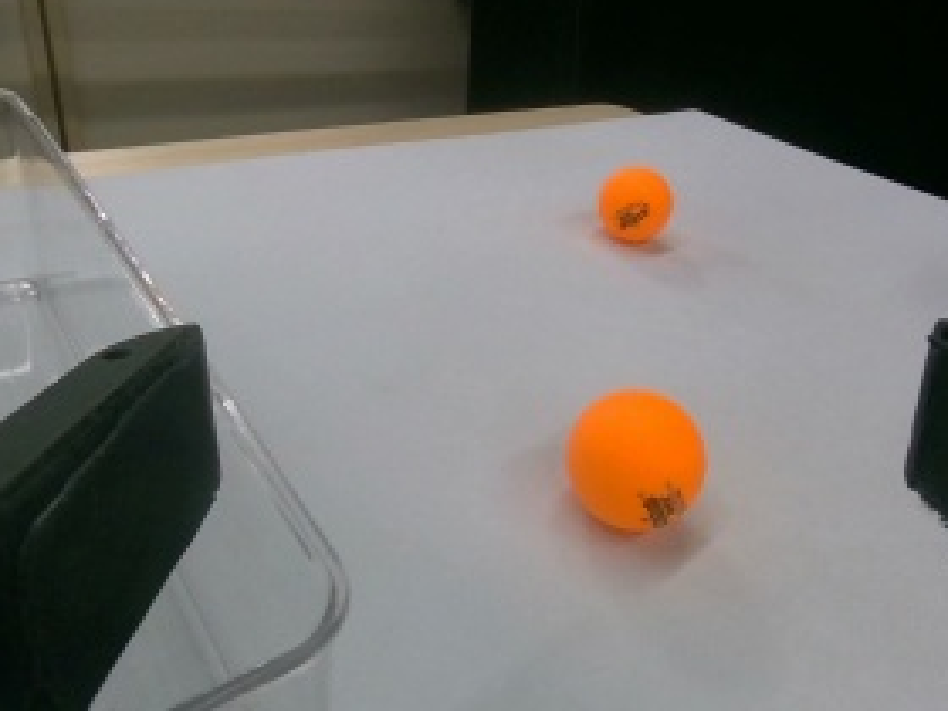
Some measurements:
(1) Let's figure out how wide the orange ball at [634, 441] is. A rough figure will do. Answer in a sentence.
Solution: I'd estimate 4 centimeters.
